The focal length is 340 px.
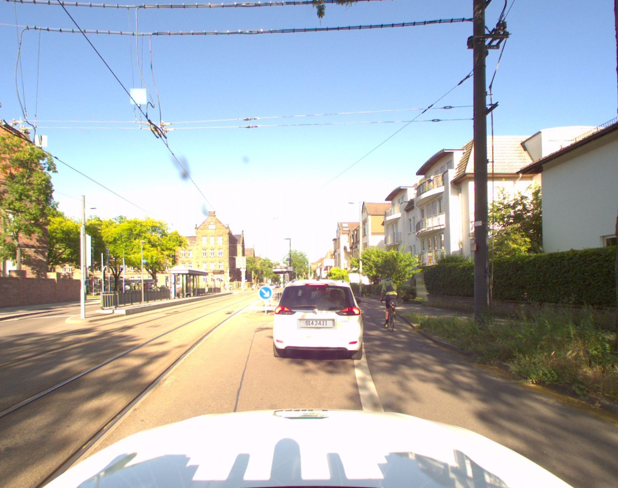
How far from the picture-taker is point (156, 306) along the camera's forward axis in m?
21.2

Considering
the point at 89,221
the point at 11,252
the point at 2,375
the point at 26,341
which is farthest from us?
the point at 89,221

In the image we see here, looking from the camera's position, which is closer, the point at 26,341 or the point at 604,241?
the point at 26,341

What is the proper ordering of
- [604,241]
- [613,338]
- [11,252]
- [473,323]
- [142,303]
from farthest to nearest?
[11,252] > [142,303] > [604,241] > [473,323] > [613,338]

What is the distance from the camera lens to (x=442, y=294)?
17.7 meters

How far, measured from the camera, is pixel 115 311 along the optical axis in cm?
1691

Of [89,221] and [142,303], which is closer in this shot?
[142,303]

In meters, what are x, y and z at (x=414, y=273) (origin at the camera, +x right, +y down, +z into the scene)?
(8.89, 2.53, 28.62)

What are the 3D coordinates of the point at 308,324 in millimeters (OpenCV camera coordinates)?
(-17, 1533, 6311)

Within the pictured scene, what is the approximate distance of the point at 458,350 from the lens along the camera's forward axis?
7.46 metres

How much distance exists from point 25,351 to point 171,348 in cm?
350

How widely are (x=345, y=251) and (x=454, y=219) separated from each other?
42.3 metres

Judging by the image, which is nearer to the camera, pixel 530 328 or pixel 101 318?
pixel 530 328

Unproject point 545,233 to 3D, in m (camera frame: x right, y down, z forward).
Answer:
(11.80, -0.45, 17.45)

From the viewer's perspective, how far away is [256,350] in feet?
24.7

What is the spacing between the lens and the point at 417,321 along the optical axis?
1106cm

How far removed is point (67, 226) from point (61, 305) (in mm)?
36283

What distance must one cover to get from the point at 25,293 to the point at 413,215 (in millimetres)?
33734

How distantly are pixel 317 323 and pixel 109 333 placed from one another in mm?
8335

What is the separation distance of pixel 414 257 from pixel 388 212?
6783mm

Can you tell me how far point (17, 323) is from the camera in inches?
547

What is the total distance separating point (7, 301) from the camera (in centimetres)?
2252

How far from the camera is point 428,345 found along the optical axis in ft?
27.8
